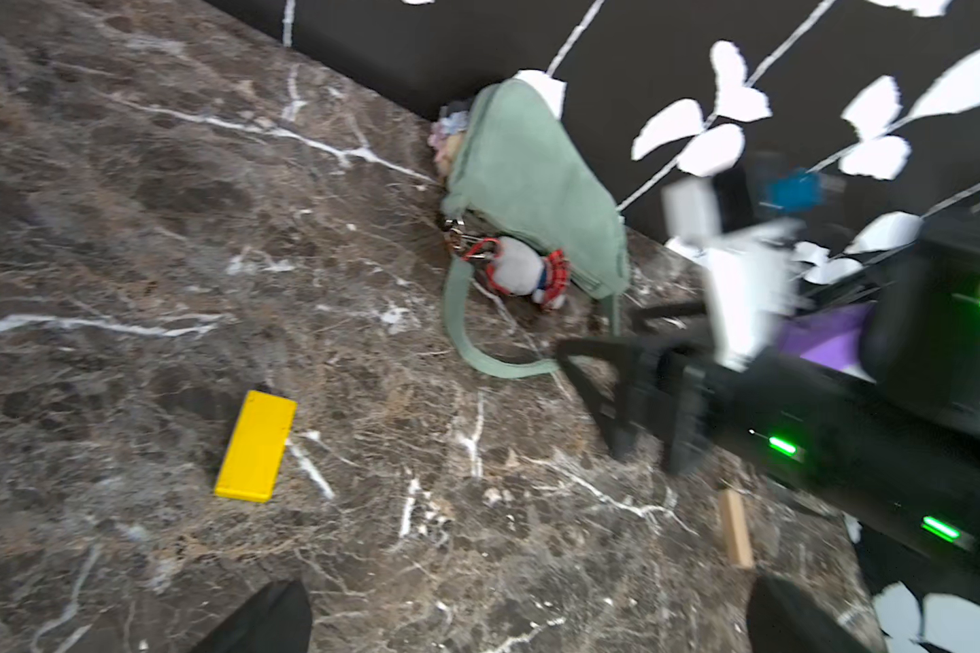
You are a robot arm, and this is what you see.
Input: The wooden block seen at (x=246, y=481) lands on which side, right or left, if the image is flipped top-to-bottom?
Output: left
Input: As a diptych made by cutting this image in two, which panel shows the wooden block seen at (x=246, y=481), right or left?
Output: left
